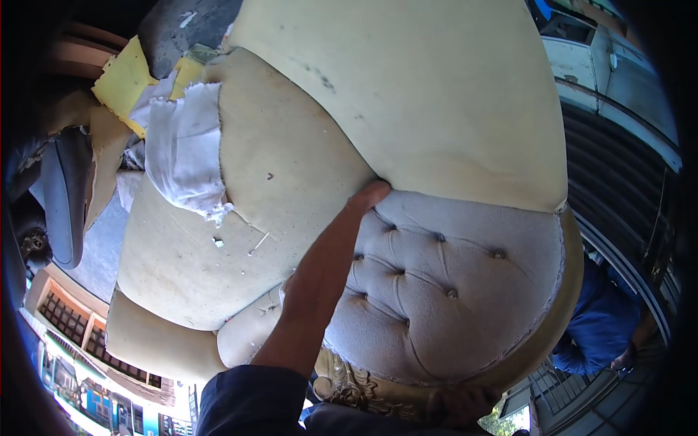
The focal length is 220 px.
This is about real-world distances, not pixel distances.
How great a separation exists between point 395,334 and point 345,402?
0.213 m

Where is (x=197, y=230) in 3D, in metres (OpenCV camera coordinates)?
(-0.336, 0.015, 0.424)

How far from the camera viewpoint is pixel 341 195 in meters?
0.490

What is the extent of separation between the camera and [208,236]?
43.7 cm

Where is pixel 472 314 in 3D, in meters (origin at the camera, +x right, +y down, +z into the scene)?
(0.189, 0.137, 0.277)

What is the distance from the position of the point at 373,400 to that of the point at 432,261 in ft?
0.991

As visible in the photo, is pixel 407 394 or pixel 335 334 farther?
pixel 335 334

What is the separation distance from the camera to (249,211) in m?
0.436

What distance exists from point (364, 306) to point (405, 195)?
243mm

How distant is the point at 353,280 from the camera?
0.486m

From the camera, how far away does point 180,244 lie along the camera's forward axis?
1.415 feet

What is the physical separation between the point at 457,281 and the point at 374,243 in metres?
0.217

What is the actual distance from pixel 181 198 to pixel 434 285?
1.671 ft

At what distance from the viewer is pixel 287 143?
391 millimetres

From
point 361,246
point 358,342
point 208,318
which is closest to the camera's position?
point 358,342

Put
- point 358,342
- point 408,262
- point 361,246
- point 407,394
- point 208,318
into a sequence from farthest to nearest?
point 208,318, point 361,246, point 408,262, point 358,342, point 407,394

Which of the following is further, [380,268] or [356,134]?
[380,268]

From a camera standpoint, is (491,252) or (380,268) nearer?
(491,252)

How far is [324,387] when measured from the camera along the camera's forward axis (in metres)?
0.419

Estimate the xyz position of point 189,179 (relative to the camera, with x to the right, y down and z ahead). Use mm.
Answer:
(-310, -86, 356)

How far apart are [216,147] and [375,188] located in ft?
1.079

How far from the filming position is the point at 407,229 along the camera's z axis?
1.485ft

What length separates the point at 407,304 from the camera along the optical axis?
1.195 feet
